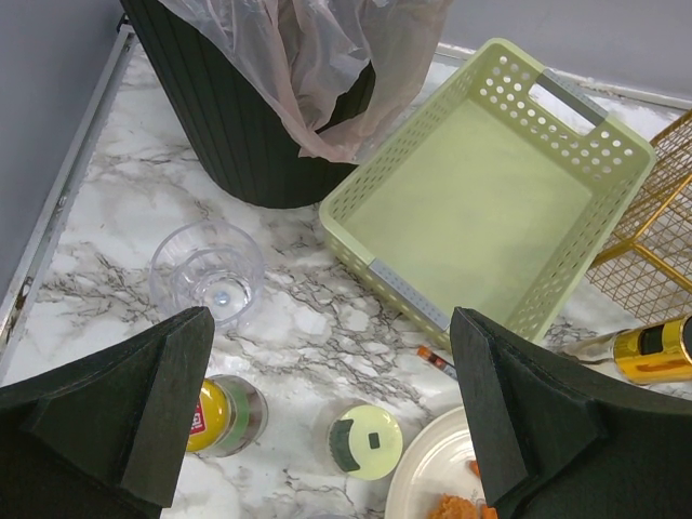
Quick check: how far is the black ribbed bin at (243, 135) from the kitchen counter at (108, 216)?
Approx. 19.5 cm
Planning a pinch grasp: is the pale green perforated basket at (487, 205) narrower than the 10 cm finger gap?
Nope
